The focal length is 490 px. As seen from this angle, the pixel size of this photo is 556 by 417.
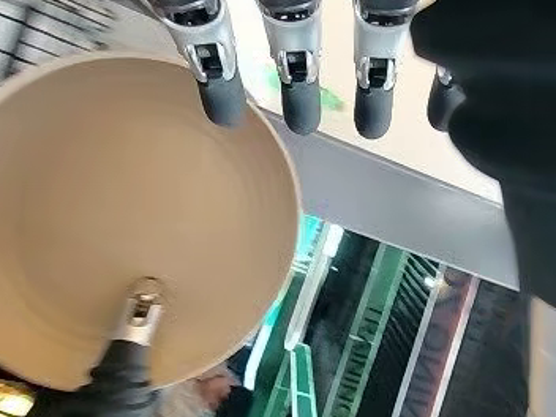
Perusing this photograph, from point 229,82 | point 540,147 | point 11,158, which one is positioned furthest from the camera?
point 11,158

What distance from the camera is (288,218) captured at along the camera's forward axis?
0.311 metres

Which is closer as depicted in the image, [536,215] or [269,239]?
[536,215]

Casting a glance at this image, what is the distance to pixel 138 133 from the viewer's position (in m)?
0.316

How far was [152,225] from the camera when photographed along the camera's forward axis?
1.075 feet

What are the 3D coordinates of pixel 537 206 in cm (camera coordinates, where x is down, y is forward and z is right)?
(0.0, 7.0, 3.9)

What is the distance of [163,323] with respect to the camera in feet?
1.016

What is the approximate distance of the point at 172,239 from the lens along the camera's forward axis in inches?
12.95

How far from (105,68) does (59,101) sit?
1.23 inches

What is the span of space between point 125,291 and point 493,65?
0.294 m

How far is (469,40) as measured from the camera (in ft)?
0.202

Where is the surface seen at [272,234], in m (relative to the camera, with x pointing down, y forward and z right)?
(0.017, 0.317, -0.003)

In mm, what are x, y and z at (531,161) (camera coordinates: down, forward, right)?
(-6, 64, 34)

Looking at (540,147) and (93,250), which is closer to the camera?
(540,147)

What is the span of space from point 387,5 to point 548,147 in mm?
82

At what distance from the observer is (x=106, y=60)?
0.283 meters

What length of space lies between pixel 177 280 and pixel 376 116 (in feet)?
0.625

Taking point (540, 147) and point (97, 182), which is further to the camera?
point (97, 182)

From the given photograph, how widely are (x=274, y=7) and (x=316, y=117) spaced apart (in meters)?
0.057

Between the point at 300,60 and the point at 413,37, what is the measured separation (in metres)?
0.101

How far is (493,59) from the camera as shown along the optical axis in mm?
60

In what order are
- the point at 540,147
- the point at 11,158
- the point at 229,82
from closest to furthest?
the point at 540,147, the point at 229,82, the point at 11,158

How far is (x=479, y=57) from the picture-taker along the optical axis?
6.1cm
